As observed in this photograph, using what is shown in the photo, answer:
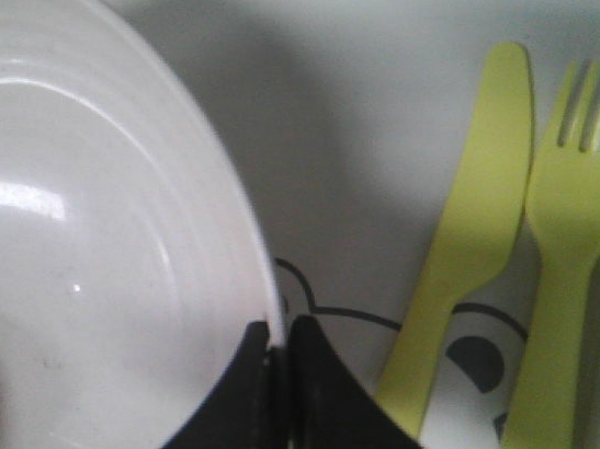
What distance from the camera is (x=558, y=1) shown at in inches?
6.81

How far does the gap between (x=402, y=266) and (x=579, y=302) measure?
0.05 meters

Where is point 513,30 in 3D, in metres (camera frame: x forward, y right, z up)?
(0.175, 0.068, 0.062)

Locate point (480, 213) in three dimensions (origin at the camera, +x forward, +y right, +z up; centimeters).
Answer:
(17.0, 5.6, 0.4)

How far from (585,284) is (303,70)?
0.11m

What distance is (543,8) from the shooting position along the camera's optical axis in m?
0.17

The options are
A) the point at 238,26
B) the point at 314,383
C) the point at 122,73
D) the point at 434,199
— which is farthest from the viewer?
the point at 238,26

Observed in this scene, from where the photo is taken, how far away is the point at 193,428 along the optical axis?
7.5 cm

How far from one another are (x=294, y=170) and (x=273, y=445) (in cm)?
11.4

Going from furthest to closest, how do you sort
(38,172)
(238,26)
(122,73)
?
1. (238,26)
2. (38,172)
3. (122,73)

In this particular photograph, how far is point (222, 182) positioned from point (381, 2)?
0.336 feet

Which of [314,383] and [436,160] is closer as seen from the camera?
[314,383]

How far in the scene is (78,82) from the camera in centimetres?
13.9

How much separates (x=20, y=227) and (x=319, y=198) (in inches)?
3.72

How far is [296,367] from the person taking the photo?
0.310 ft

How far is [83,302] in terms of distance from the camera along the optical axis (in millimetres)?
152

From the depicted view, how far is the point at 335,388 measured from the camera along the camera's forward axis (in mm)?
85

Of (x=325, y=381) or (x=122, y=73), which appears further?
(x=122, y=73)

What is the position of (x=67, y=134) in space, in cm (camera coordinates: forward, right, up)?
(14.7, -6.4, 2.5)

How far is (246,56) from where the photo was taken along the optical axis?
0.20 m

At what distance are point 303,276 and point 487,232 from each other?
0.06 metres

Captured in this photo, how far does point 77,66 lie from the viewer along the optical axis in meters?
0.14

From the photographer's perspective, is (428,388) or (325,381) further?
(428,388)
